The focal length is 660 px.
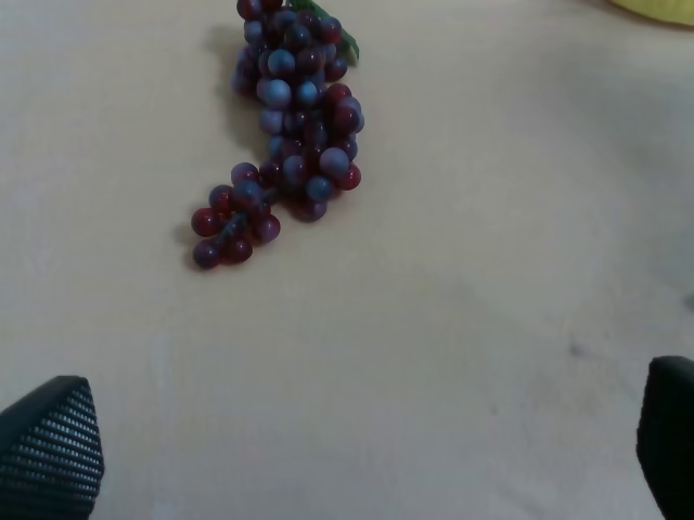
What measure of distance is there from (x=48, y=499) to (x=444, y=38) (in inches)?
20.32

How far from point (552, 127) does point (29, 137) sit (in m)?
0.382

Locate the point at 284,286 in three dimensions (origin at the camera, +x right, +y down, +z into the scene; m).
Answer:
(-0.041, 0.016, 0.415)

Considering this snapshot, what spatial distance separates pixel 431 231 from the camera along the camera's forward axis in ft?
1.451

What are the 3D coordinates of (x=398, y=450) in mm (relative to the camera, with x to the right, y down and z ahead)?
(26, 103, 360)

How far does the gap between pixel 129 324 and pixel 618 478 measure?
11.37 inches

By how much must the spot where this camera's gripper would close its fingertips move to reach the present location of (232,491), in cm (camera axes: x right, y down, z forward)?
(-6.5, 9.2, 22.6)

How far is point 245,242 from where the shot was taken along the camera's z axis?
41.7 cm

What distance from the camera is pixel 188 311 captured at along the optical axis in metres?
0.404

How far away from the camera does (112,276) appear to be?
1.365 feet

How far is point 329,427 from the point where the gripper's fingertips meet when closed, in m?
0.255

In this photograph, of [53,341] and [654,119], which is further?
[654,119]

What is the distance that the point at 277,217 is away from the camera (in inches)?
17.50

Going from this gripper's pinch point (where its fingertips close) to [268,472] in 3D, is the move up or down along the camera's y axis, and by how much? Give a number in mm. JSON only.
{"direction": "down", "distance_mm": 84}

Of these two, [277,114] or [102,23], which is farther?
[102,23]

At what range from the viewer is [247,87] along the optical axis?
0.494 meters

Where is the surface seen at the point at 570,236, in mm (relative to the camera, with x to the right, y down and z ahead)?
(147, -16, 442)

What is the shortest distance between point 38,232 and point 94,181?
0.051m

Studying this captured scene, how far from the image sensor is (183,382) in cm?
37.8

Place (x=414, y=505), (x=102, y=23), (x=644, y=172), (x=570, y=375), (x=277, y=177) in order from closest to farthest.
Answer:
(x=414, y=505) → (x=570, y=375) → (x=277, y=177) → (x=644, y=172) → (x=102, y=23)

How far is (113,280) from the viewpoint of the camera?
1.361ft

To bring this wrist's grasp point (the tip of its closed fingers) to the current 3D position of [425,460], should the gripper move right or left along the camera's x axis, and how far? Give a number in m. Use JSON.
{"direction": "right", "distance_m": 0.037}

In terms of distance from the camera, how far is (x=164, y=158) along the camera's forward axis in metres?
0.471

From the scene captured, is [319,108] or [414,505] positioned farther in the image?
[319,108]

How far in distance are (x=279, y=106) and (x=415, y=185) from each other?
0.355 ft

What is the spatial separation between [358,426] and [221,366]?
0.086m

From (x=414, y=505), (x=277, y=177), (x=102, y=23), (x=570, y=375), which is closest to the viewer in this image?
(x=414, y=505)
